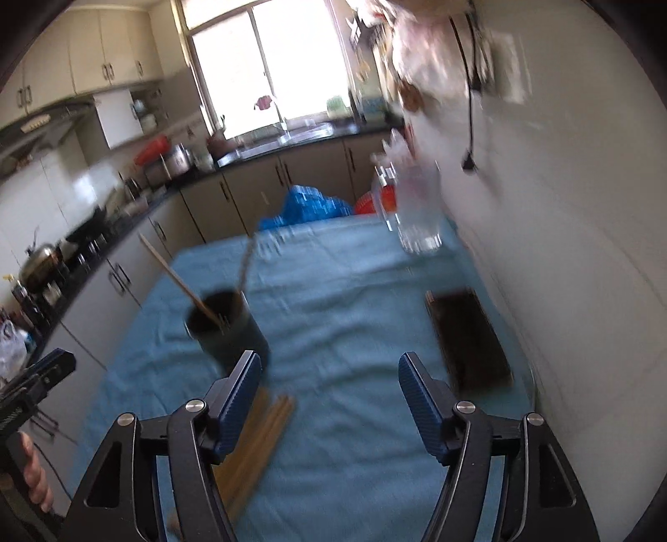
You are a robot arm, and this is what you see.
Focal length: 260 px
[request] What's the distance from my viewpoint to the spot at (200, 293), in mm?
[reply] 483
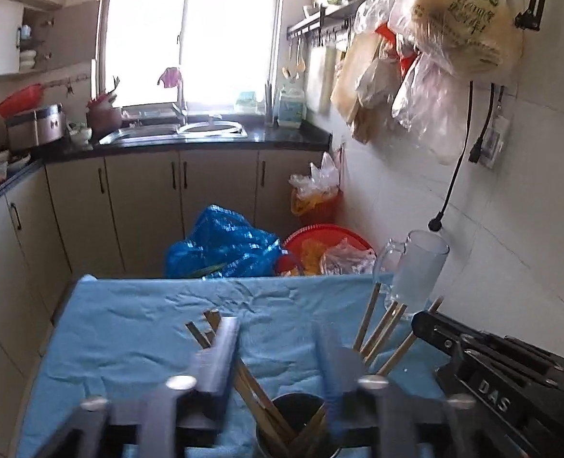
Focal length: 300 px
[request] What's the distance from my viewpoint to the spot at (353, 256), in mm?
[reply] 926
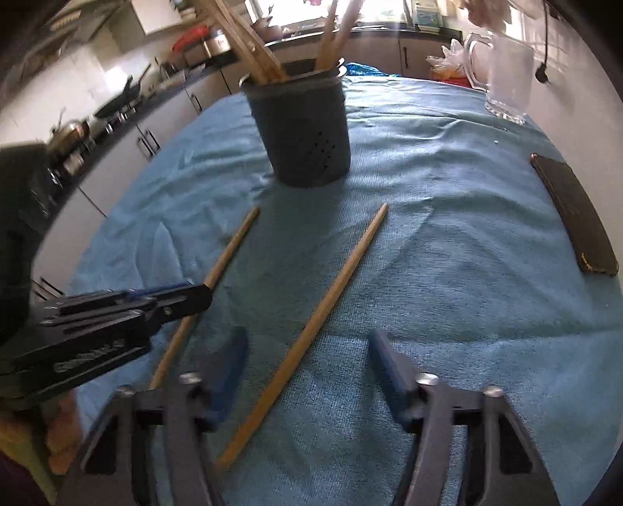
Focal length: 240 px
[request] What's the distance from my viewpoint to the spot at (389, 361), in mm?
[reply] 88
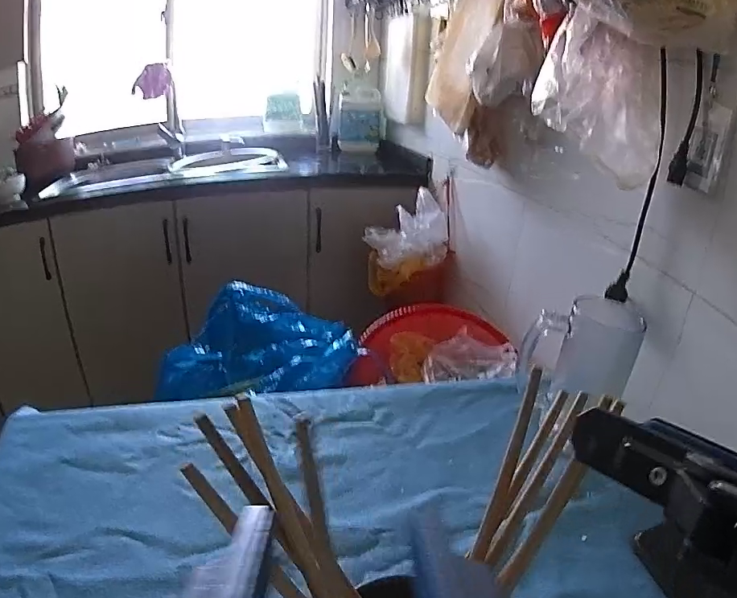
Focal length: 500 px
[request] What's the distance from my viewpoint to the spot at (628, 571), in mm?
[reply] 334
